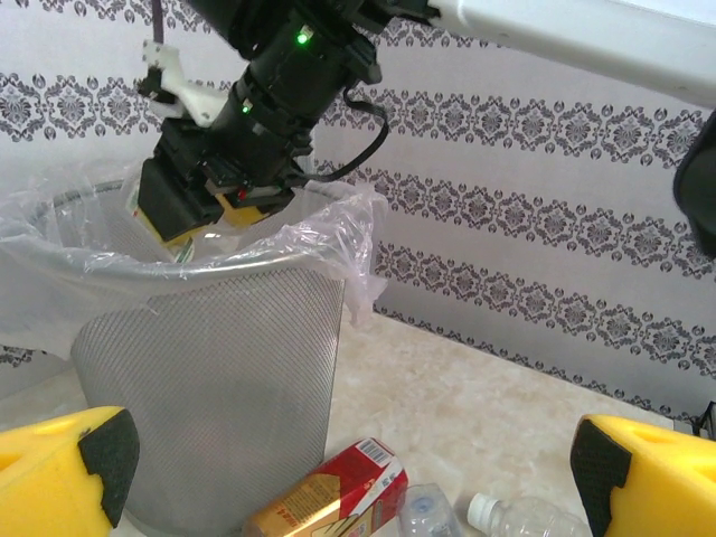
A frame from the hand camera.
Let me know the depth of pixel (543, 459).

49.4 centimetres

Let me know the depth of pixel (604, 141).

58.1 centimetres

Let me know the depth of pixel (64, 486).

7.2 centimetres

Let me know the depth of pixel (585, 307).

65.8 centimetres

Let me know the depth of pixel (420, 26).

66.8 centimetres

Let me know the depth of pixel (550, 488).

45.9 centimetres

